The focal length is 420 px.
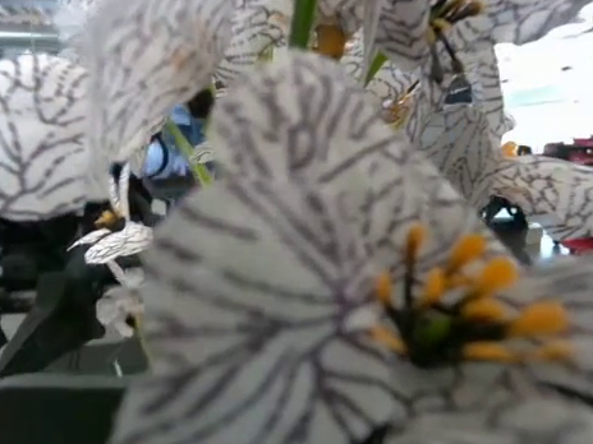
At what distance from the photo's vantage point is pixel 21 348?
0.758 feet

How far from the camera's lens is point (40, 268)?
28.0 cm

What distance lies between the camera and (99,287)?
0.269 m

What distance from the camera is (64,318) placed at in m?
0.259

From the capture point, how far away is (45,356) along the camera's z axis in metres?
0.247

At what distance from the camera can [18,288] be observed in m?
0.282

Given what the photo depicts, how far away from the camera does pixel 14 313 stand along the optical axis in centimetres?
28.7

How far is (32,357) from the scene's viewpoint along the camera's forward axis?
0.784 feet

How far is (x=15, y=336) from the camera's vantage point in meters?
0.237

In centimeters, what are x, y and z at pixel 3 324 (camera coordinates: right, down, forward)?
(-21.8, 7.7, 29.1)
